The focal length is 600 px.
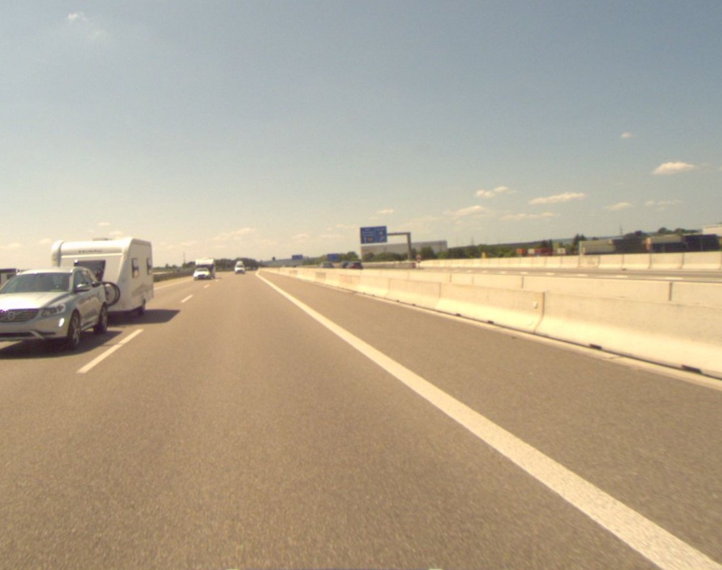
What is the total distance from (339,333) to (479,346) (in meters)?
3.33

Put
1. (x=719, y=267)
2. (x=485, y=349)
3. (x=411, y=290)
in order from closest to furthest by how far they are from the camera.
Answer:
(x=485, y=349)
(x=411, y=290)
(x=719, y=267)

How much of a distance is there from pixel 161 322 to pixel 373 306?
744cm

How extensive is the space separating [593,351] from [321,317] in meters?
8.81

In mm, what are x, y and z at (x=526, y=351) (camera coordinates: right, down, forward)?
(2623, 1107, 11051)

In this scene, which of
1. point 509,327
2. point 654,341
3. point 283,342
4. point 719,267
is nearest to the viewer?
point 654,341

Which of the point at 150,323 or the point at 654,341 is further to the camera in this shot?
the point at 150,323

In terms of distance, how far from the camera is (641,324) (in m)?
9.49

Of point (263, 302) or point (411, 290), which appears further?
point (263, 302)

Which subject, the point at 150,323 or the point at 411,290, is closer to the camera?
the point at 150,323

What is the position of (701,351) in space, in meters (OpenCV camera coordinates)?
(3.96, 0.79, 8.40)

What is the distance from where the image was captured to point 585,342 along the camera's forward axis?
10.6 meters

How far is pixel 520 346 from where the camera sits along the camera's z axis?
11.7 meters

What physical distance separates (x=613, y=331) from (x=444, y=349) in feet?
8.64

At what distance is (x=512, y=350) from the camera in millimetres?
11211

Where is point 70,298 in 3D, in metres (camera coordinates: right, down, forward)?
(-5.86, 0.30, 11.12)

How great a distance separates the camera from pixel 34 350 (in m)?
11.5

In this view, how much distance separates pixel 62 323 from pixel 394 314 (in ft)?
33.1

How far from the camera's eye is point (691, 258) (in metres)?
45.0

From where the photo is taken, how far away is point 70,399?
7.13 m

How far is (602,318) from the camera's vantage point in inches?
409

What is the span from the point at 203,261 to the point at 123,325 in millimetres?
59611

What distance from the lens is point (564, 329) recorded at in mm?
11438
